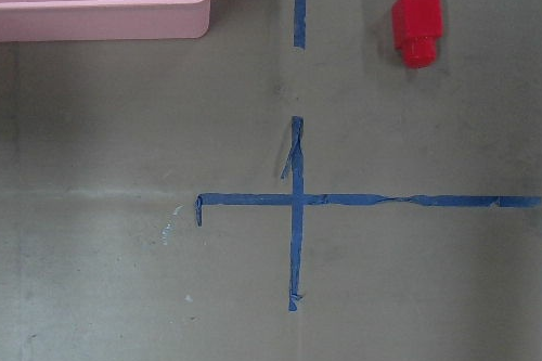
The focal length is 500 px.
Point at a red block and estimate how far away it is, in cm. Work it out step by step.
Position in the image: (416, 24)
Endpoints: (392, 31), (442, 27)
Size in the image = √((442 - 392)² + (31 - 27)²) = 50 px
True size ≈ 4.1 cm
Distance = focal length · true size / size in the image = 500 · 4.1 / 50 = 41.0 cm
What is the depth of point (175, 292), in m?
0.461
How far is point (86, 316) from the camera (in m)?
0.464
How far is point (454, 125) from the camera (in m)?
0.446
